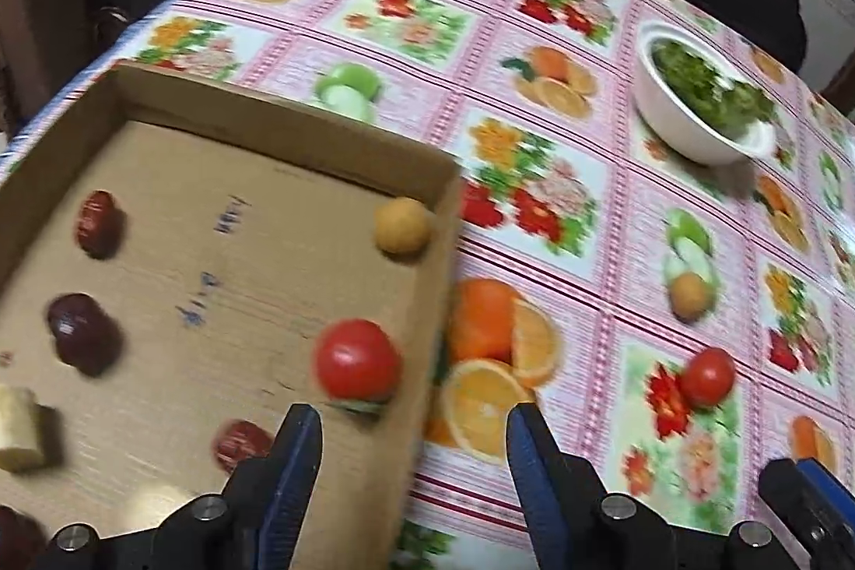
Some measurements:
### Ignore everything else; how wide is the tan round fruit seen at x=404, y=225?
It's about 1 inch across.

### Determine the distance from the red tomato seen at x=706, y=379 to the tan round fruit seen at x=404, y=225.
The distance is about 7 inches.

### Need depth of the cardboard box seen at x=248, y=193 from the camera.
The cardboard box seen at x=248, y=193 sits about 9 inches away.

